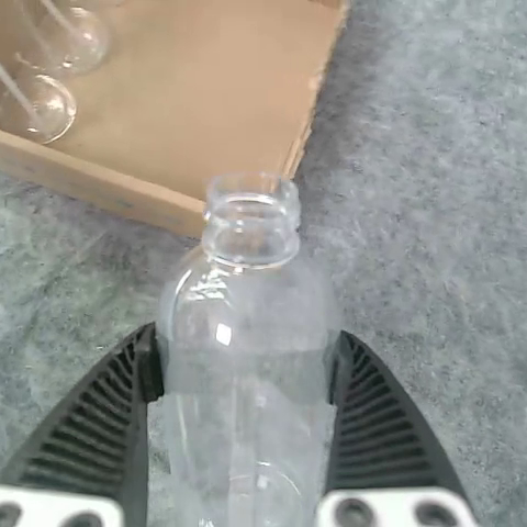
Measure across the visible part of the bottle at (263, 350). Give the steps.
Real size ≈ 4.5 cm
Edges: (160, 350), (332, 350)
Size in the image = 332 - 160 = 172 px
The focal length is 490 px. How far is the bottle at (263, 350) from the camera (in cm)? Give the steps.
Depth = focal length · real size / size in the image = 490 · 4.5 / 172 = 12.8 cm
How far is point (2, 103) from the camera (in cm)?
26.1
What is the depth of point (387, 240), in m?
0.264
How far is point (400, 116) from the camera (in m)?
0.285
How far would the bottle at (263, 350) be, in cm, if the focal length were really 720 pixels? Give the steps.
Depth = focal length · real size / size in the image = 720 · 4.5 / 172 = 18.8 cm
